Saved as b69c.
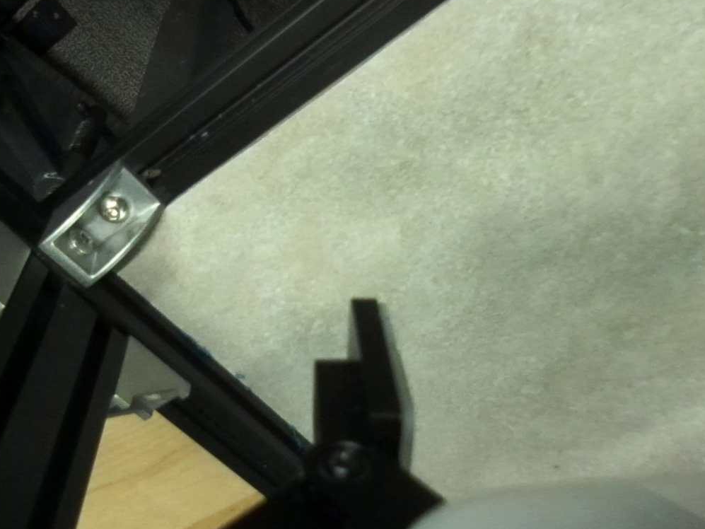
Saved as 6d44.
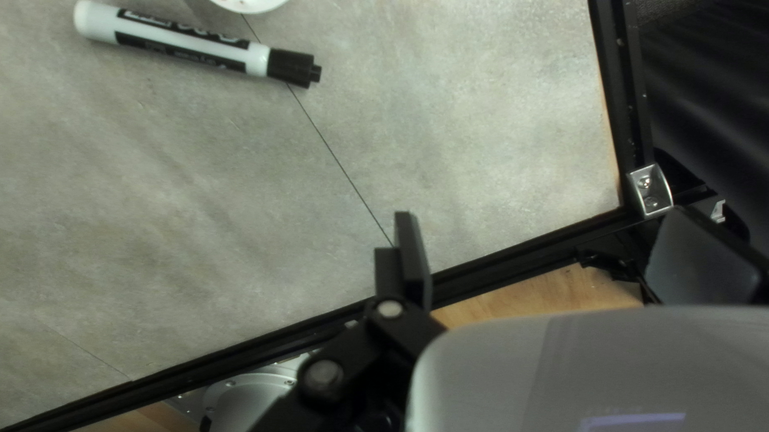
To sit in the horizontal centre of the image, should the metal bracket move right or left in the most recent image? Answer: left
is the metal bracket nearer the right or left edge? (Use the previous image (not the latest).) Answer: left
